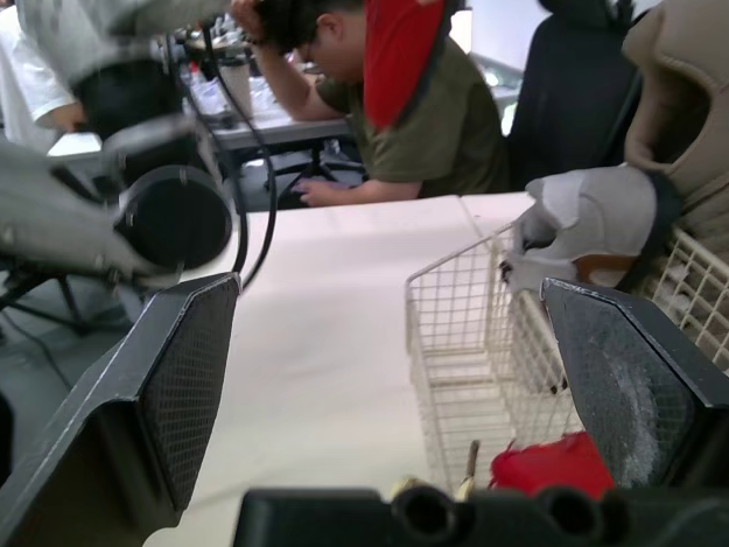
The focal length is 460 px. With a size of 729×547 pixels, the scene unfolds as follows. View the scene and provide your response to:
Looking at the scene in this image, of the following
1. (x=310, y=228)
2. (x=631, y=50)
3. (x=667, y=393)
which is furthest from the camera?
(x=310, y=228)

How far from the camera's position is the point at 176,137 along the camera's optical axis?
10.52 inches

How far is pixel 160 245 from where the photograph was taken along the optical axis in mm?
266

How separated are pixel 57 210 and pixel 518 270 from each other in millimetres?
262

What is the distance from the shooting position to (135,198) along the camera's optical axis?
0.839ft

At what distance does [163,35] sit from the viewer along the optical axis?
275mm

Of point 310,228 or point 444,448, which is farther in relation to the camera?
point 310,228

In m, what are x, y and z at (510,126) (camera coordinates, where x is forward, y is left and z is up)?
(1.065, -0.339, 0.344)

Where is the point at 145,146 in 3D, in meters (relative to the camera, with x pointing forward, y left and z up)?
(0.260, 0.126, 0.073)

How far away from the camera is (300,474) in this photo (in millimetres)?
320

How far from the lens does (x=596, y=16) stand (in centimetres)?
81.0

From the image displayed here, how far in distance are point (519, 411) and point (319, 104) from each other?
3.009 ft

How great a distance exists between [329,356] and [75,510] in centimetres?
36.7

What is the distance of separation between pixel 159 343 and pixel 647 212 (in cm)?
25.2

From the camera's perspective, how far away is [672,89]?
0.791ft

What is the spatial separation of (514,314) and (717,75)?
162 millimetres

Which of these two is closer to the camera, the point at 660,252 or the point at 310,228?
the point at 660,252

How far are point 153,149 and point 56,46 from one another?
77mm

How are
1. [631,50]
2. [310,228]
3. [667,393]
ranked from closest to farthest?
[667,393], [631,50], [310,228]

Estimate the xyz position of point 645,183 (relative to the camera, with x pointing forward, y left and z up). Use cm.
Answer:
(24.1, -14.9, 4.8)

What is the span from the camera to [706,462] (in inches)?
2.41

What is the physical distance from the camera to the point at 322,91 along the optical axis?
3.457 feet
